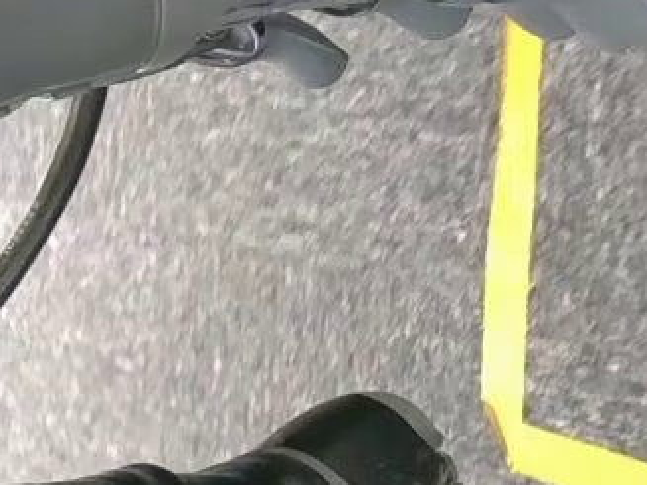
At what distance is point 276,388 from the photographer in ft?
2.67

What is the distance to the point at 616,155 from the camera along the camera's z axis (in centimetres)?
52.8

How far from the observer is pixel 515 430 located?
2.020 feet

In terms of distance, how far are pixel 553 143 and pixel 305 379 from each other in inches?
13.27

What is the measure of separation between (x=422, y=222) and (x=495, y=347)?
11.1 centimetres

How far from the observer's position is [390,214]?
681 millimetres

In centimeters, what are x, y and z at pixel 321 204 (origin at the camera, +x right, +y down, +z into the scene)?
(0.1, -3.2, 73.7)

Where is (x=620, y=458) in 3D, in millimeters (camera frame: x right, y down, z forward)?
(199, 145, 555)

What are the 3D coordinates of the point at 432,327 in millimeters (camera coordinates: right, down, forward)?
(86, 66, 664)

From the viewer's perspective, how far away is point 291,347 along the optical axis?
2.597 feet

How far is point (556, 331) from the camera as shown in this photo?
0.58 metres

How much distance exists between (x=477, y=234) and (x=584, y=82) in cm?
13.8

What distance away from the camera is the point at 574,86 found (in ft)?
1.78

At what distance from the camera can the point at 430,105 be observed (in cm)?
63.7

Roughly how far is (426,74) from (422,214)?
0.348 feet

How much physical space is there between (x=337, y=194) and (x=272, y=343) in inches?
6.79

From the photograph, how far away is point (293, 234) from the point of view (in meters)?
0.77

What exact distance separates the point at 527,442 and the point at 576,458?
0.04m
